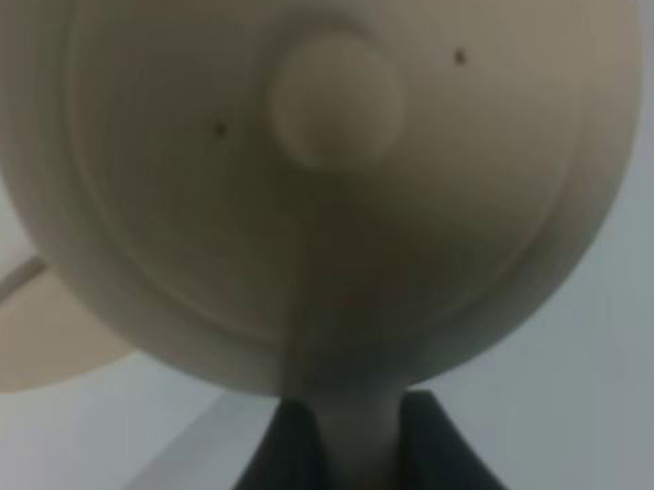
Q1. Which of the spot at pixel (x=590, y=325) and the brown teapot at (x=321, y=139) is at the greater distance from the camera?
A1. It's the spot at pixel (x=590, y=325).

Q2. Of the spot at pixel (x=2, y=259) and the spot at pixel (x=517, y=487), which one is farther from the camera?
A2. The more distant is the spot at pixel (x=517, y=487).

Q3. Which object lies further away from the lens, the spot at pixel (x=554, y=342) or the spot at pixel (x=346, y=165)?
A3. The spot at pixel (x=554, y=342), I'd say.

Q4. camera to the spot at pixel (x=634, y=306) distance pls
A4. The depth is 19.0 inches.

Q5. From where this photo was taken, how far away is the spot at pixel (x=45, y=365)?
A5. Its depth is about 14.7 inches.

Q6. What distance separates the spot at pixel (x=517, y=487) from the brown teapot at (x=321, y=139)?
A6. roughly 16.8 inches

Q7. Q: distance between the spot at pixel (x=346, y=165) and the spot at pixel (x=45, y=365)?
A7. About 10.1 inches.

